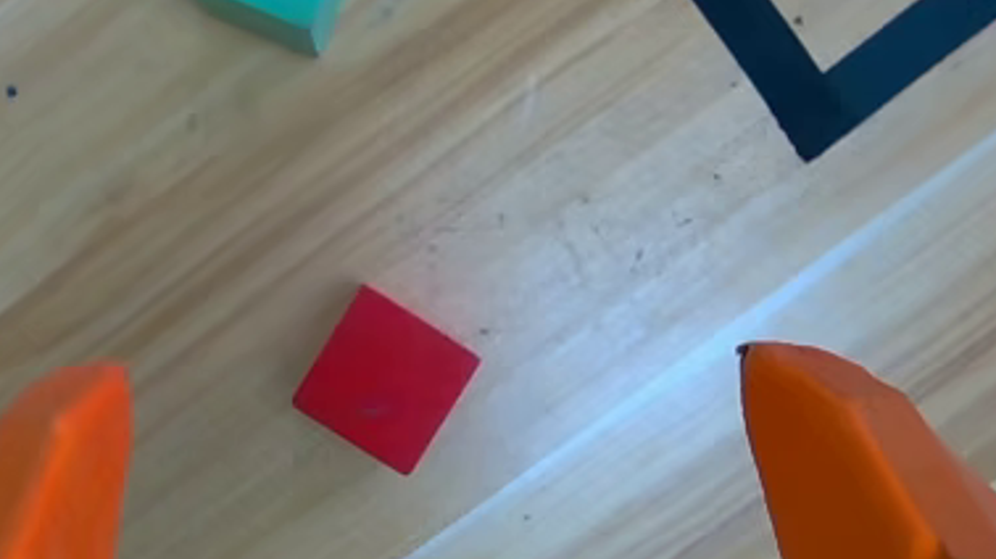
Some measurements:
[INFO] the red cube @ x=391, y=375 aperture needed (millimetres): 38
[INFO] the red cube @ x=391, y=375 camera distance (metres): 0.290
